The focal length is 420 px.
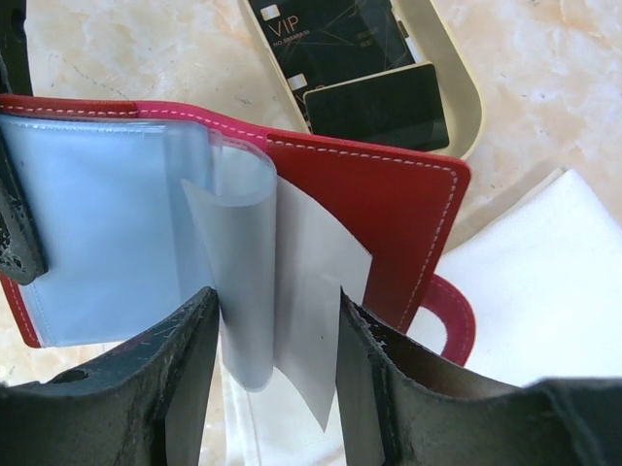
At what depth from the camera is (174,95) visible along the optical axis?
0.28 meters

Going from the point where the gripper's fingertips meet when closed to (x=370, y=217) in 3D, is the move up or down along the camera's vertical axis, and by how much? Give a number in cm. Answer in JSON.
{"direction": "up", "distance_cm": 2.6}

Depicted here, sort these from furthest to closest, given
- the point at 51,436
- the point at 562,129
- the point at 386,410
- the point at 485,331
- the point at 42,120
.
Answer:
the point at 562,129, the point at 485,331, the point at 42,120, the point at 386,410, the point at 51,436

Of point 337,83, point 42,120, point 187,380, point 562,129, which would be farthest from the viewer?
point 562,129

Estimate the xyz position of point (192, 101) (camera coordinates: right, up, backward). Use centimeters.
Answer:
(-8.0, 8.9, -27.9)

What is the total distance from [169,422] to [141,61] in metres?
0.27

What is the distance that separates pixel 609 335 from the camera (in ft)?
0.84

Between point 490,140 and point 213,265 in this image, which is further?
point 490,140

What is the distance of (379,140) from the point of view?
0.890 feet

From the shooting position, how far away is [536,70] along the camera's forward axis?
29.2cm

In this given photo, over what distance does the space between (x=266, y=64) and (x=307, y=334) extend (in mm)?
205

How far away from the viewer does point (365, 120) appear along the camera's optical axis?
270 mm

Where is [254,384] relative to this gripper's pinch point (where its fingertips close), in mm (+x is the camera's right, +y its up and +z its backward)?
(-8, -36, -8)

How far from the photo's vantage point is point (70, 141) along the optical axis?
12.1 cm

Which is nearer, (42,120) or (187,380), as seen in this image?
(187,380)

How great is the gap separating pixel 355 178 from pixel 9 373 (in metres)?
0.27

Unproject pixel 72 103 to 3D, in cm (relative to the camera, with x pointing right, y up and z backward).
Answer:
(-7.0, 3.8, -11.8)

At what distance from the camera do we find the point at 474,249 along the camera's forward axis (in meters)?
0.25

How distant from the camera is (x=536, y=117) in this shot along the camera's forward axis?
28.9 centimetres

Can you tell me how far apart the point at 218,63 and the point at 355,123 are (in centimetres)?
10.3

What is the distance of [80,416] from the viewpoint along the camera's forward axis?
0.04 meters

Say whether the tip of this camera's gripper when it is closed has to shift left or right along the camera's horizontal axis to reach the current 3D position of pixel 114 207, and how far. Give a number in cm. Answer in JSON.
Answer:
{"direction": "left", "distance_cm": 5.1}

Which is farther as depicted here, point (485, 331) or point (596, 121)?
point (596, 121)

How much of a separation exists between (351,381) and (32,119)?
0.380ft

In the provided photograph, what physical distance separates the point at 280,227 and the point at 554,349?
0.675 ft

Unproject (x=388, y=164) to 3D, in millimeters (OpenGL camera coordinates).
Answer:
(21, 19, -119)

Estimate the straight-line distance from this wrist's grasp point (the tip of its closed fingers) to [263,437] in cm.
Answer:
13.9
